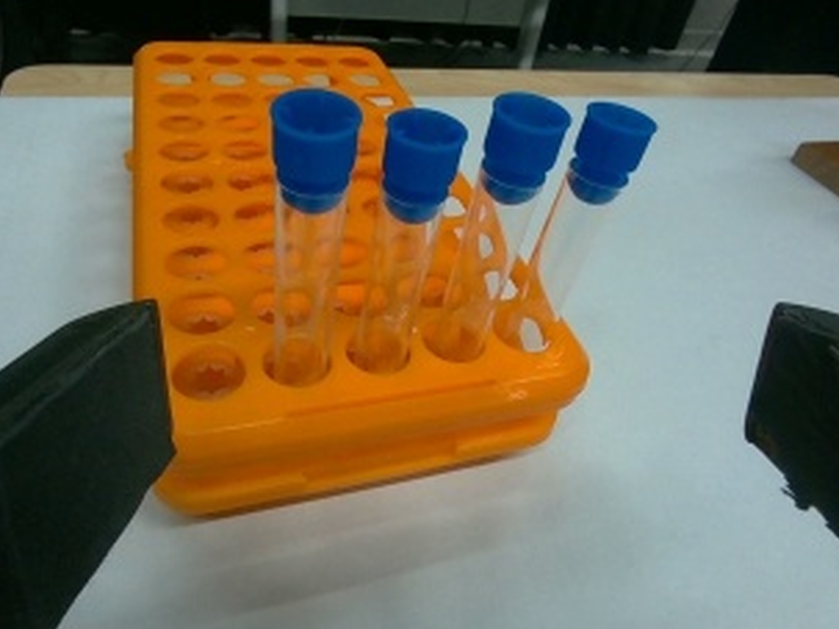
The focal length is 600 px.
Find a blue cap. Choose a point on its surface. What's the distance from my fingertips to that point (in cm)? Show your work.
Where the fingertips would meet: at (457, 338), depth ≈ 11.2 cm
Blue cap: at (314, 114), depth ≈ 11.0 cm
Ahead = object depth - fingertip depth = 11.0 - 11.2 = -0.2 cm
Right of the fingertips ≈ -2.6 cm
Down from the fingertips ≈ -4.1 cm
Distance = sqrt(ahead^2 + right^2 + down^2) = sqrt((-0.2)^2 + (-2.6)^2 + (-4.1)^2) = 4.9 cm
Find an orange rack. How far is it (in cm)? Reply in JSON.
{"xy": [281, 444], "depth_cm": 14.9}
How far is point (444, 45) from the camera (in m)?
2.212
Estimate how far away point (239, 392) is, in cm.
15.0
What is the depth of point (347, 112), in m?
0.109
